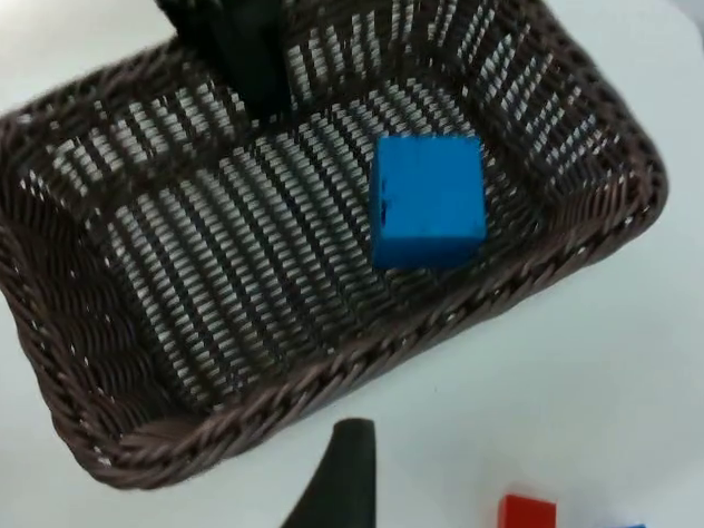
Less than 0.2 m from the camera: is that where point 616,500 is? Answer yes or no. No
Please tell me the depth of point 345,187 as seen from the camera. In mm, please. 490
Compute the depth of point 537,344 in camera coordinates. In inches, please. 19
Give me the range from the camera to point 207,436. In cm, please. 29
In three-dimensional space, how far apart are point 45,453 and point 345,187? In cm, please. 26
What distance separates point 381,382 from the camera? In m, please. 0.45
